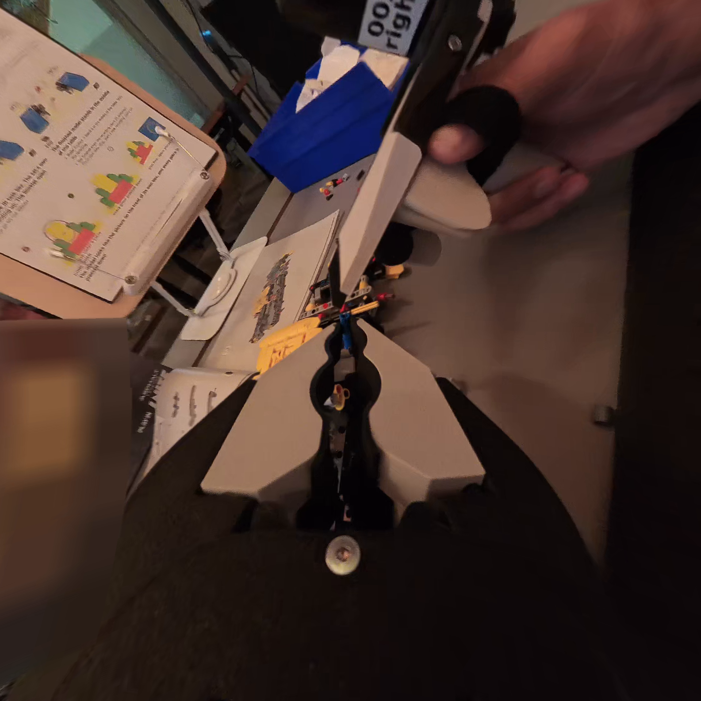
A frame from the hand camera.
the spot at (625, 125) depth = 0.148m
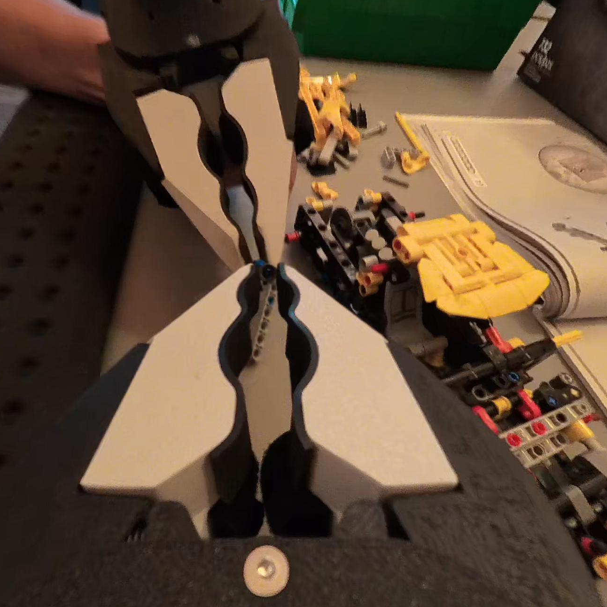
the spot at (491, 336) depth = 0.208m
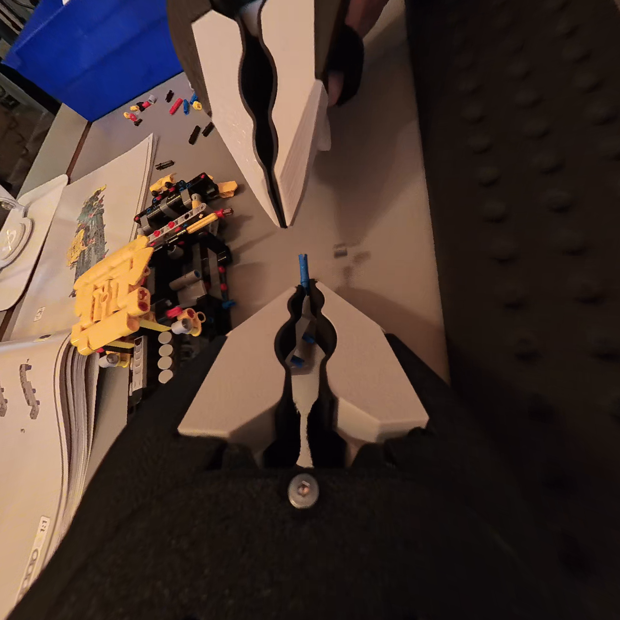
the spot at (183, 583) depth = 0.039m
